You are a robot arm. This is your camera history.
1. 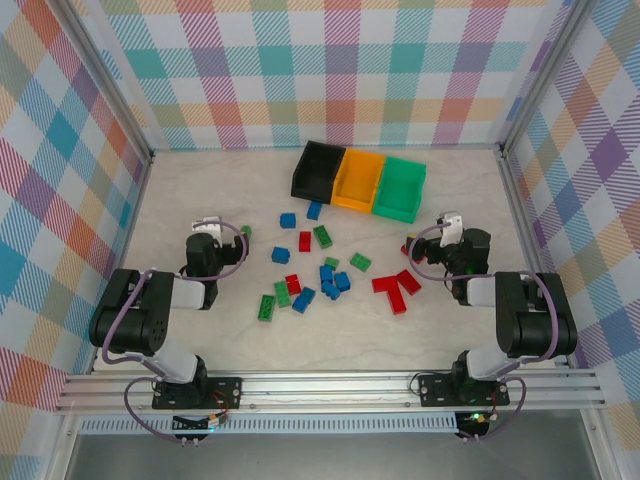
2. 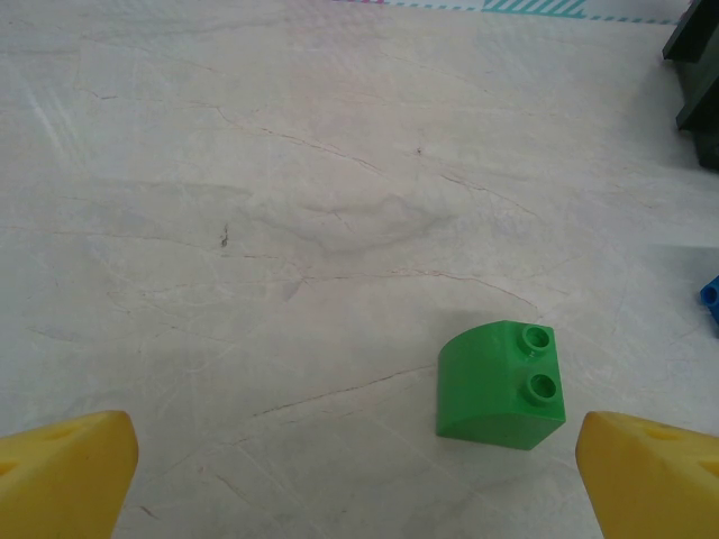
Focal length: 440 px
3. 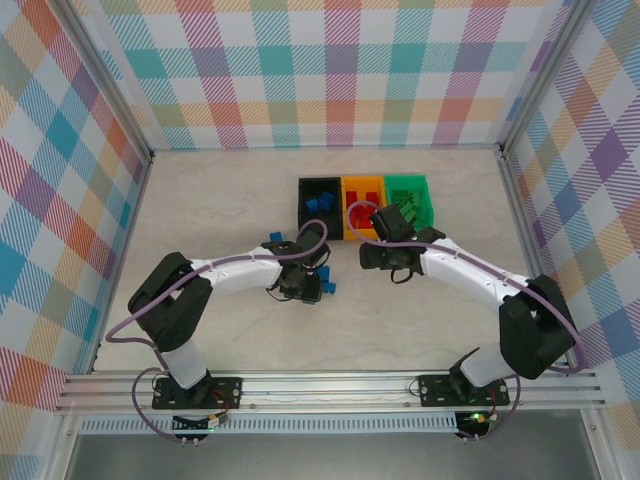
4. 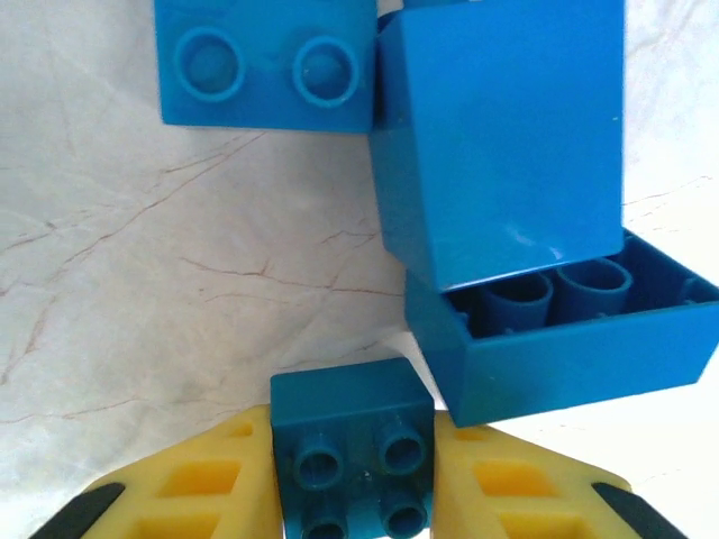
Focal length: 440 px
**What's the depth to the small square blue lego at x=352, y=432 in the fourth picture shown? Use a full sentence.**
The small square blue lego at x=352, y=432 in the fourth picture shown sits 3.2in from the camera.

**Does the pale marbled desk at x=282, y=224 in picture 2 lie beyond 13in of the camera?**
Nope.

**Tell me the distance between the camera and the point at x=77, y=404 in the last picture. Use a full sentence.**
Along the camera's viewing axis, the point at x=77, y=404 in the last picture is 3.7in out.

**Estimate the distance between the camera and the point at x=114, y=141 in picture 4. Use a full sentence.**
The estimated depth of the point at x=114, y=141 in picture 4 from the camera is 3.2in.

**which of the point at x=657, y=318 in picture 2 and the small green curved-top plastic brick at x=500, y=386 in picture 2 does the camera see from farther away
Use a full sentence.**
Between the point at x=657, y=318 in picture 2 and the small green curved-top plastic brick at x=500, y=386 in picture 2, the one lying at greater depth is the point at x=657, y=318 in picture 2.

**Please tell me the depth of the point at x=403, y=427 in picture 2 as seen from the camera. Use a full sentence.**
By my estimate, the point at x=403, y=427 in picture 2 is 5.8in from the camera.

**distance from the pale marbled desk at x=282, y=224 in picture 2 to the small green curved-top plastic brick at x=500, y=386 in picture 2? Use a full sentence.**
The real-world distance between the pale marbled desk at x=282, y=224 in picture 2 and the small green curved-top plastic brick at x=500, y=386 in picture 2 is approximately 4.6in.

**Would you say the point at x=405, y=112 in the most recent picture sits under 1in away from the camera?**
Nope.

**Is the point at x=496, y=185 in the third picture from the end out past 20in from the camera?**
Nope.

